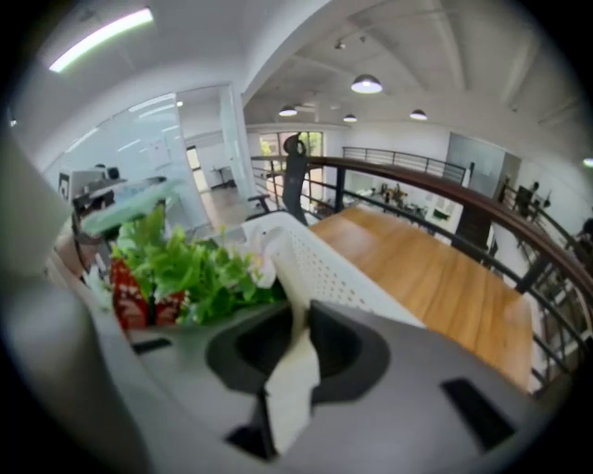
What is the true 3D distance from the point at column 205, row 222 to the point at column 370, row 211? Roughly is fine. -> It comes to 2664 mm.
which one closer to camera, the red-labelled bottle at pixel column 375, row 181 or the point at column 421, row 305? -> The camera can't see the red-labelled bottle from here.
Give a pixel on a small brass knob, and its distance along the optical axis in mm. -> I can't find the small brass knob in this picture.
